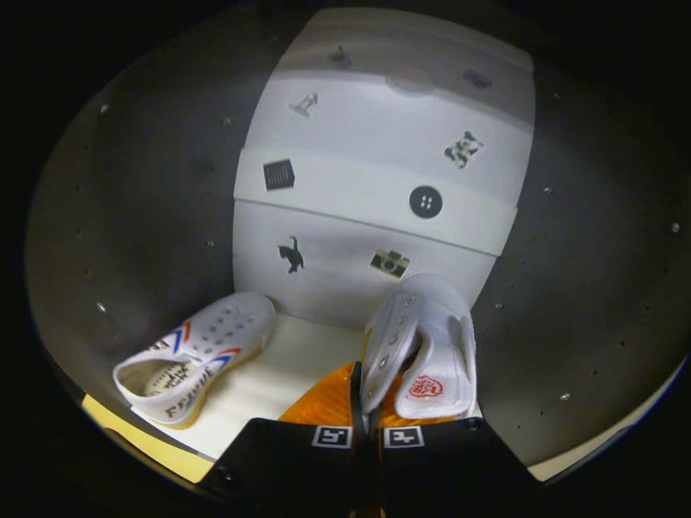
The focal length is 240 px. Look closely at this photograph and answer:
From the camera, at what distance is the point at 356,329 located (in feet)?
0.969

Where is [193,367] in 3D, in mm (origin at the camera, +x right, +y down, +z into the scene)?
(-123, 95, 138)

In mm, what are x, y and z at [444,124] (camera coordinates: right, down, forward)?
(99, -166, 196)

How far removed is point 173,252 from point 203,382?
0.139 metres

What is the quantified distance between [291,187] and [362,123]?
11.2 centimetres

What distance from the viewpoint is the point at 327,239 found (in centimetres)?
26.2

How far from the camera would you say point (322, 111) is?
0.211 metres

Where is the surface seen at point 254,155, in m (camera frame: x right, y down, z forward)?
(-0.110, -0.140, 0.240)

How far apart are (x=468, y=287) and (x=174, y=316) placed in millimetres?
338

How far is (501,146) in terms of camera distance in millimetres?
190

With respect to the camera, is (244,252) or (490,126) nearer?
(490,126)

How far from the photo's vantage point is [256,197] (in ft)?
0.846

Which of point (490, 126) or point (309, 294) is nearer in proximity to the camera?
point (490, 126)

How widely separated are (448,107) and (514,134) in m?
0.085

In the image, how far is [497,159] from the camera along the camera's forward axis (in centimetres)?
19.7

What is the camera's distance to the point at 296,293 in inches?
11.55

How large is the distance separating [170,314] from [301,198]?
20.3cm

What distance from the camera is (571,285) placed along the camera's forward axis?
11.8cm

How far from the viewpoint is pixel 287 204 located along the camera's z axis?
10.05 inches

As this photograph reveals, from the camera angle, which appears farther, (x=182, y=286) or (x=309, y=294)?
(x=309, y=294)

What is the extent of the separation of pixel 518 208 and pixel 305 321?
0.306 meters
